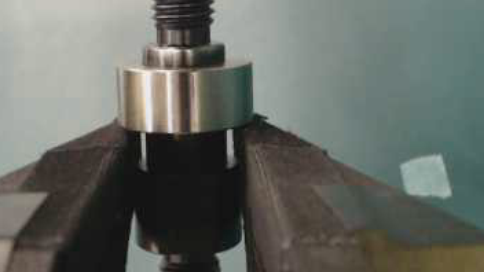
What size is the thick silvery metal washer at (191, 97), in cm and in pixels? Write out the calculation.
Physical size ≈ 2.3 cm
Opposite edges: (119, 101), (252, 94)
Size in the image = √((252 - 119)² + (101 - 94)²) = 133 px
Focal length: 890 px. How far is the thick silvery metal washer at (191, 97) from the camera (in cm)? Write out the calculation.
Distance from the camera = focal length × physical size / size in the image = 890 × 2.3 / 133 = 15.4 cm
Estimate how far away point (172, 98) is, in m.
0.147
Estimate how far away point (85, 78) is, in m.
0.272
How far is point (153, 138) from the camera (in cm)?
15.3
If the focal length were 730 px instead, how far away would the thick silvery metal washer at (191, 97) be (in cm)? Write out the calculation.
Distance from the camera = focal length × physical size / size in the image = 730 × 2.3 / 133 = 12.6 cm
